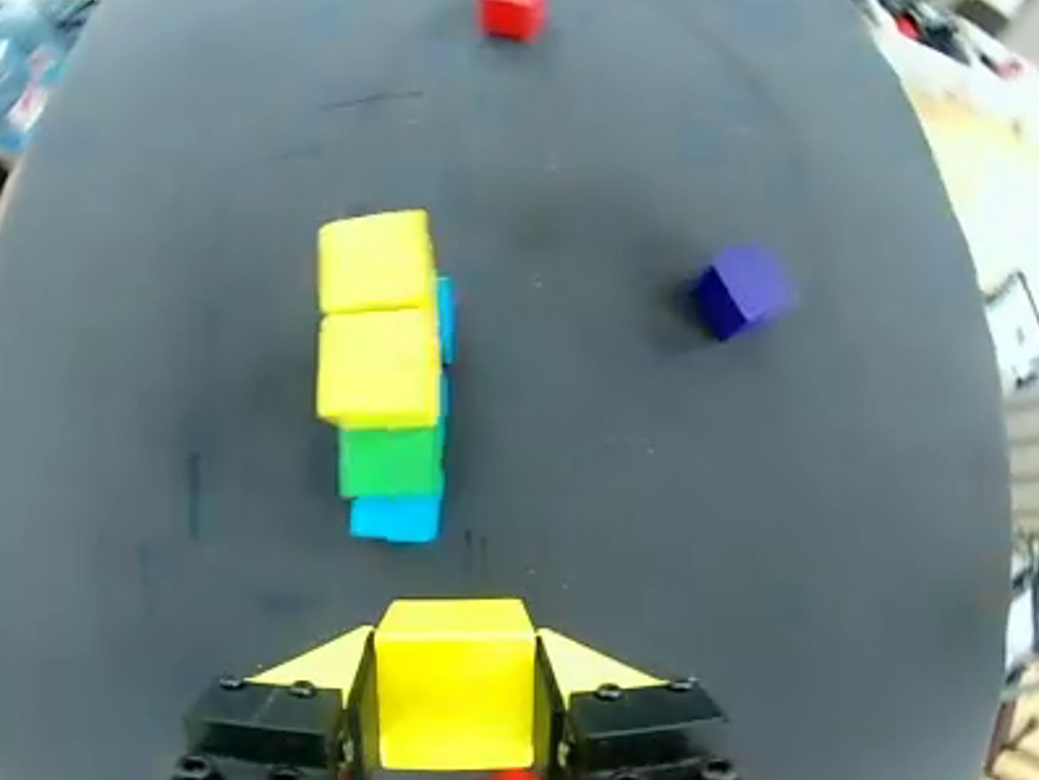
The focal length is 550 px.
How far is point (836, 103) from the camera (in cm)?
24.9
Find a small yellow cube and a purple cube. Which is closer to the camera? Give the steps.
Small yellow cube: at (372, 257), depth ~ 15.8 cm
Purple cube: at (747, 286), depth ~ 20.4 cm
Compare the depths: 15.8 < 20.4
Answer: small yellow cube
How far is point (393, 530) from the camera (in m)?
0.204
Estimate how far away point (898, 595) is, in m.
0.201
